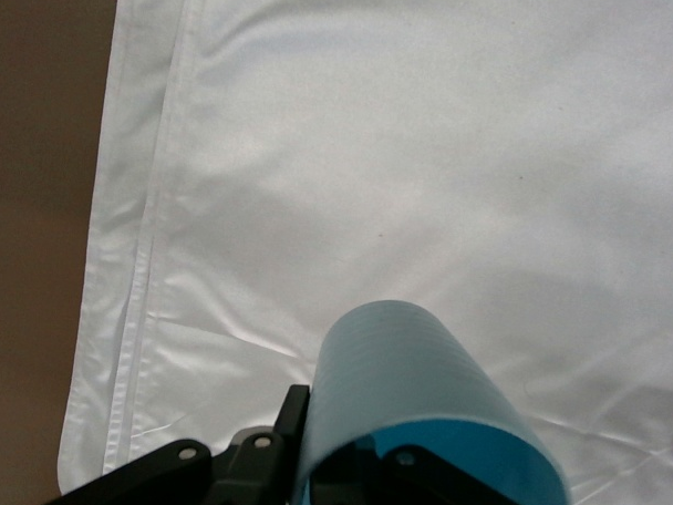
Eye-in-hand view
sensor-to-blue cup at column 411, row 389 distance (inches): 4.7
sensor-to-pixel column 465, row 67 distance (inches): 10.5
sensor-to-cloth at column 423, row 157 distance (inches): 11.3
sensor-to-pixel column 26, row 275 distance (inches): 13.7
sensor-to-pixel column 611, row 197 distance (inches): 11.3
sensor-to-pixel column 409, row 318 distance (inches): 7.0
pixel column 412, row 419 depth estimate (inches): 4.2
